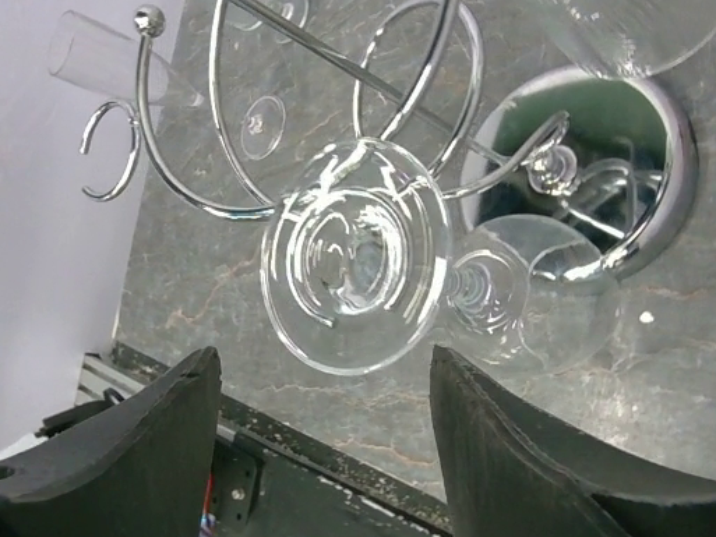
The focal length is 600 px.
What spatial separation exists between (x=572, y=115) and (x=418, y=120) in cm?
13.4

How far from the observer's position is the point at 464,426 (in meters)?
0.110

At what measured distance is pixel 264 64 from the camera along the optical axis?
646mm

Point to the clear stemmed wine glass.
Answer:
[355,255]

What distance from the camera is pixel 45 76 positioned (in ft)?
2.450

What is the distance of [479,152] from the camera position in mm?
428

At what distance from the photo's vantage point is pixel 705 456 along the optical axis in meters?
0.317

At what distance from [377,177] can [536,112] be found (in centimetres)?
26.3

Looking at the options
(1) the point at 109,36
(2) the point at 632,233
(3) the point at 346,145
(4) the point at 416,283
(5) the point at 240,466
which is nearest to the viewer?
(4) the point at 416,283

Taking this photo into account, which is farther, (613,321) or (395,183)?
(613,321)

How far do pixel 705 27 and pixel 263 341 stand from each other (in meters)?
0.432

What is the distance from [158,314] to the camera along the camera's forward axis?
704mm

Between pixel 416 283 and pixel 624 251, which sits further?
pixel 624 251

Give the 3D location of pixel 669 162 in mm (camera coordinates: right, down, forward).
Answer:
(172, -59, 343)

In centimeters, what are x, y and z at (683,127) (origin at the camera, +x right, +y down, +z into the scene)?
(18.1, -7.8, 34.6)

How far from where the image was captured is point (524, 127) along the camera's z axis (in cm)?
40.9

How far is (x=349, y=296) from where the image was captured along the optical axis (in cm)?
18.5

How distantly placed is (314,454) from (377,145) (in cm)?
37.6
